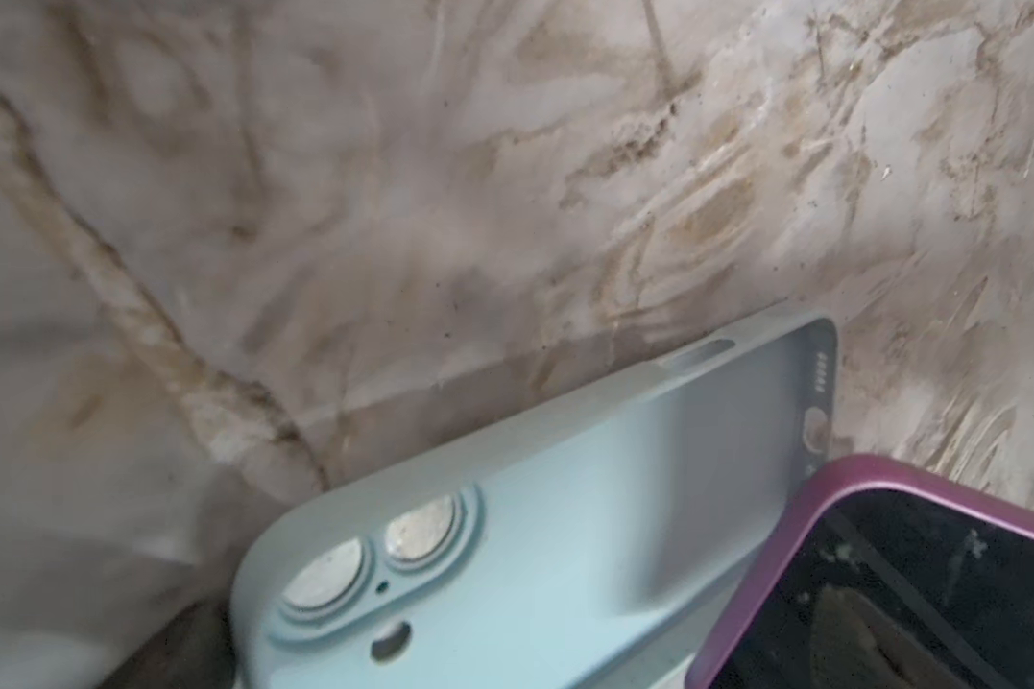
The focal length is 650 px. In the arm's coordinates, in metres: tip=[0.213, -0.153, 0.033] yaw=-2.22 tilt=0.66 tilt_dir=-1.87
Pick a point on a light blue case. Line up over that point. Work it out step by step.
Light blue case: pixel (428, 687)
Going straight down, the gripper lands at: (428, 549)
Gap right in the picture ≈ -0.001 m
Gap up in the picture ≈ -0.028 m
Picture right, in the arm's axes = (cos(yaw), sin(yaw)) = (cos(-2.22), sin(-2.22)) = (-0.605, -0.797)
Picture up, in the arm's axes = (-sin(yaw), cos(yaw)) = (0.797, -0.605)
Move = gap right × picture right + gap up × picture up = -0.001 × (-0.605, -0.797) + (-0.028) × (0.797, -0.605) = (-0.022, 0.018) m
Goal = tip + move = (0.213, -0.153) + (-0.022, 0.018) = (0.191, -0.135) m
Distance to move = √((-0.022)² + 0.018²) = 0.028 m
Already lined up (within 0.02 m)? 0.028 ≥ 0.02, so no
